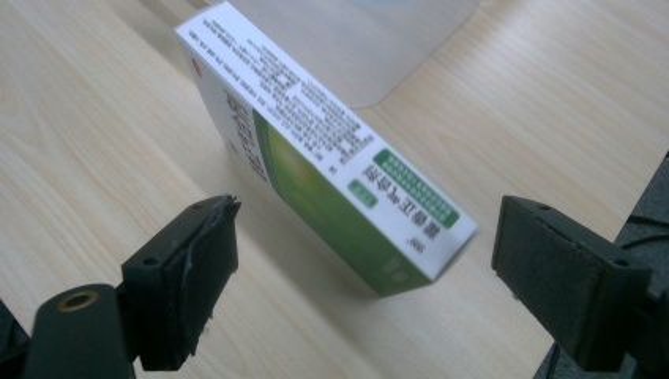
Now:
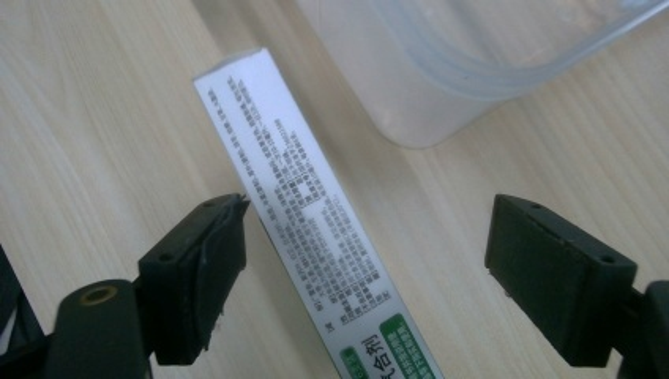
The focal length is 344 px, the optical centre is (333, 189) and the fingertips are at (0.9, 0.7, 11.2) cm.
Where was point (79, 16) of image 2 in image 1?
[46, 71]
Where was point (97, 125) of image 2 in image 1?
[76, 153]
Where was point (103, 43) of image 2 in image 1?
[71, 88]
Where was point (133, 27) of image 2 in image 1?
[97, 72]
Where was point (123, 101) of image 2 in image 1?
[99, 129]
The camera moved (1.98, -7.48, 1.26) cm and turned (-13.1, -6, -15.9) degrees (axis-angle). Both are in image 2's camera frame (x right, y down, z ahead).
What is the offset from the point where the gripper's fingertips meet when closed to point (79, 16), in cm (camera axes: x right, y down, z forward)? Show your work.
In image 1: (46, 71)
Lens distortion: small
With the camera's turn undone = (46, 71) rotated by (13.1, 6, 15.9) degrees = (124, -89)
Disparity in y = -89 - 16 = -105 px
Pixels from centre = -89 - 189 = -278 px
Depth = (focal length * move down - pixels from centre * move ahead) / disparity = (344 * (-7.48) - (-278) * 1.26) / (-105) = (-2573.12 - (-350.28)) / (-105) = -2222.84 / (-105) = 21.2 cm
Right of the camera: about -15.9 cm
Down from the camera: about -10.8 cm
From the fingertips = (right, down, depth) - fingertips = (-15.9, -10.8, 21.2) - (0.9, 0.7, 11.2) = (-16.8, -11.5, 10.0) cm
Would closing now pinch that exact spot? no
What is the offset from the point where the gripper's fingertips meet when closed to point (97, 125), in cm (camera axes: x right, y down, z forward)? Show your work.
In image 1: (76, 153)
Lens distortion: small
With the camera's turn undone = (76, 153) rotated by (13.1, 6, 15.9) degrees = (142, 10)
Disparity in y = 10 - 125 = -115 px
Pixels from centre = 10 - 189 = -179 px
Depth = (focal length * move down - pixels from centre * move ahead) / disparity = (344 * (-7.48) - (-179) * 1.26) / (-115) = (-2573.12 - (-225.54)) / (-115) = -2347.58 / (-115) = 20.4 cm
Right of the camera: about -14.2 cm
Down from the camera: about -3.8 cm
From the fingertips = (right, down, depth) - fingertips = (-14.2, -3.8, 20.4) - (0.9, 0.7, 11.2) = (-15.1, -4.5, 9.2) cm
Would closing now pinch that exact spot? no
